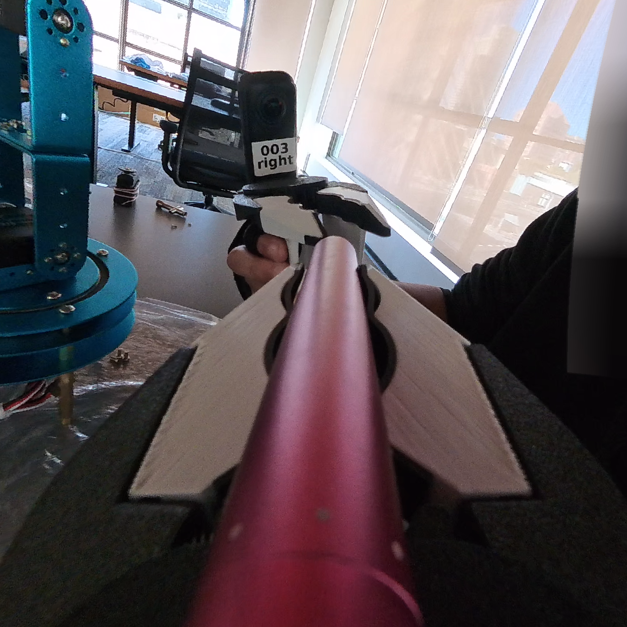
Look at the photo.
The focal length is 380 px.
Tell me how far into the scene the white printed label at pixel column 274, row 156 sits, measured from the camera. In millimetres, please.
326

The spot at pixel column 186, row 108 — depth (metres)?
1.948

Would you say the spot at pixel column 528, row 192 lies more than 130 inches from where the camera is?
Nope

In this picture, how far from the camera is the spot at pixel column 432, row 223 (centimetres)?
258.4

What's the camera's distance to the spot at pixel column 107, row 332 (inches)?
8.4

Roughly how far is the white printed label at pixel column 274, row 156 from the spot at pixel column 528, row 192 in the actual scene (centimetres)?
194.9

